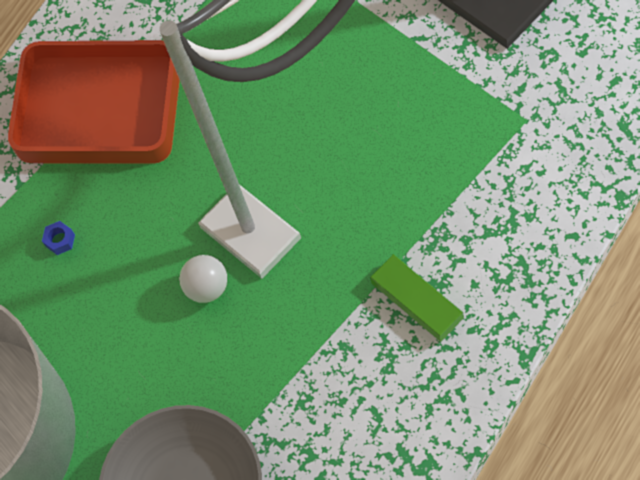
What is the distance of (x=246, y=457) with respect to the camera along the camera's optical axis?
1.373m

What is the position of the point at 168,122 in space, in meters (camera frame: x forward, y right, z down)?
(1.515, -0.143, -0.111)

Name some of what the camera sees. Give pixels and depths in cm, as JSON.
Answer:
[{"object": "tray", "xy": [94, 102], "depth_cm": 155.7}, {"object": "ball", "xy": [203, 278], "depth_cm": 142.5}]

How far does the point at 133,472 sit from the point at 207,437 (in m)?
0.071

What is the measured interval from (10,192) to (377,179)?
353 mm

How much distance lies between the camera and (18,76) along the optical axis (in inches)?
61.11

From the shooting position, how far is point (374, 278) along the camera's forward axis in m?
1.430

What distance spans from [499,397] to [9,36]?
1.221 meters

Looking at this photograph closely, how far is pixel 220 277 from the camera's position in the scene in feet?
4.699

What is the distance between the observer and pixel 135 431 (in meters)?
1.388

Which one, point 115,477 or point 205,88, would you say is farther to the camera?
point 205,88

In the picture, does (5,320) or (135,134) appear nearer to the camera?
(5,320)

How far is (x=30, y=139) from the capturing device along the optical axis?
154.9cm

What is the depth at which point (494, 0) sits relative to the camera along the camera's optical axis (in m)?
1.533

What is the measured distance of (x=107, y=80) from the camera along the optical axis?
1565 millimetres

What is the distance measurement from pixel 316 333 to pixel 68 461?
0.246 metres

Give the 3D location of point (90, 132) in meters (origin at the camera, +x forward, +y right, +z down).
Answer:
(1.544, -0.221, -0.104)
